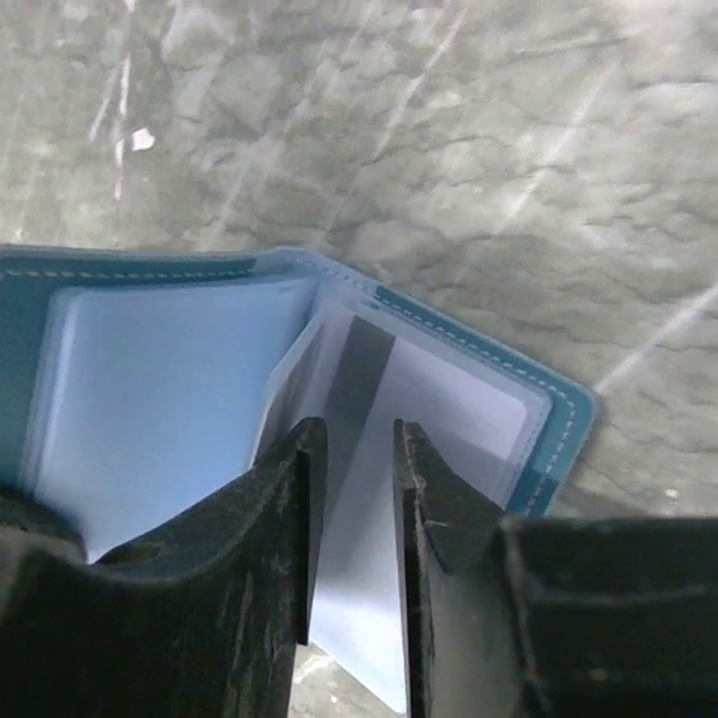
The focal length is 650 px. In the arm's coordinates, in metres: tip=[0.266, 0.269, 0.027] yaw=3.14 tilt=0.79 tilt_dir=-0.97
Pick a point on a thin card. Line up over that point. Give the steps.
Thin card: pixel (361, 359)
Where the gripper would land: (378, 426)
Error right in the image ≈ -0.004 m
Error up in the image ≈ 0.016 m
Image right, in the arm's axes = (cos(yaw), sin(yaw)) = (cos(3.14), sin(3.14)) = (-1.000, 0.002)
Image up, in the arm's axes = (-sin(yaw), cos(yaw)) = (-0.002, -1.000)
Move = error right × image right + error up × image up = -0.004 × (-1.000, 0.002) + 0.016 × (-0.002, -1.000) = (0.004, -0.016) m
Target = tip + move = (0.266, 0.269) + (0.004, -0.016) = (0.270, 0.253) m
Distance to move = √(0.004² + (-0.016)²) = 0.016 m
Already lined up (within 0.02 m)? 0.016 < 0.02, so yes
